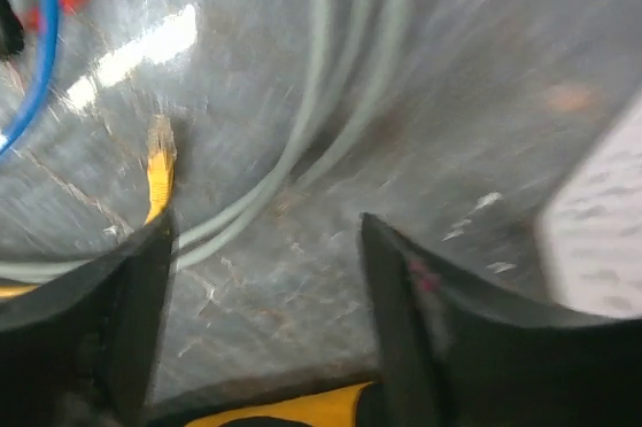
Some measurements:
Can you confirm the jaws are lined up with the yellow plug at pixel column 162, row 148 to within 4.3cm?
a. No
b. Yes
a

how far do I still have to push forward to be even with the yellow plug at pixel column 162, row 148
a. 27.6cm
b. 6.1cm
c. 58.6cm
d. 13.0cm
b

